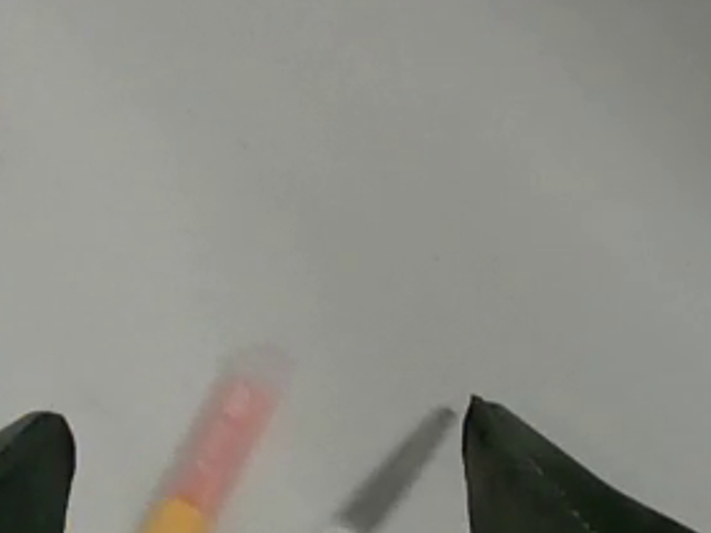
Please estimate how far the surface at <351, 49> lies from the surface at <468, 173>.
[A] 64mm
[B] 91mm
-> B
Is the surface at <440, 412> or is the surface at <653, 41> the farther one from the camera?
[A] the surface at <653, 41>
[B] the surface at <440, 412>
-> A
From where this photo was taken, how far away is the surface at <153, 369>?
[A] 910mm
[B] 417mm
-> B
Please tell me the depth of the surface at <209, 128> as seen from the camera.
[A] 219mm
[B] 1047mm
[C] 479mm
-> C
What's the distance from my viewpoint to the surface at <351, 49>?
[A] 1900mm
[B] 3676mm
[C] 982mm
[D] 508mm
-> D
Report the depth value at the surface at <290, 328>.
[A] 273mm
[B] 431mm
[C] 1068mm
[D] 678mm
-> B
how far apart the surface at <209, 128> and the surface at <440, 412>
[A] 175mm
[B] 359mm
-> A
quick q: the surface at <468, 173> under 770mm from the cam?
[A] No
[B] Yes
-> B
